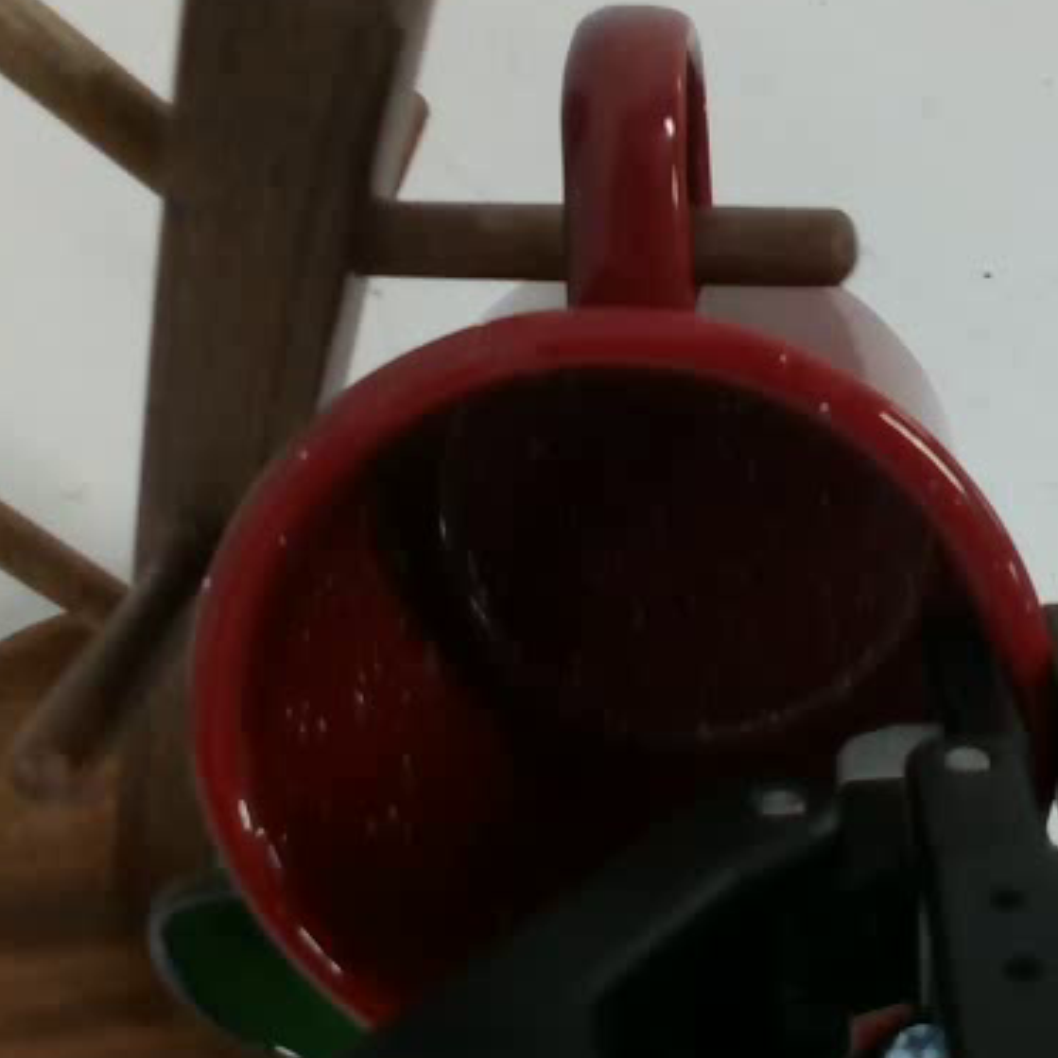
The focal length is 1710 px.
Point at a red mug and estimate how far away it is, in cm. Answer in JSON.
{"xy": [605, 560], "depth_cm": 24.9}
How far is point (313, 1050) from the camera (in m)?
0.347
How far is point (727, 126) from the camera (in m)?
0.650
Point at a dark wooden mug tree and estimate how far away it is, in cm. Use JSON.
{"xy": [290, 143], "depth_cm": 19.1}
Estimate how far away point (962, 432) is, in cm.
61.2
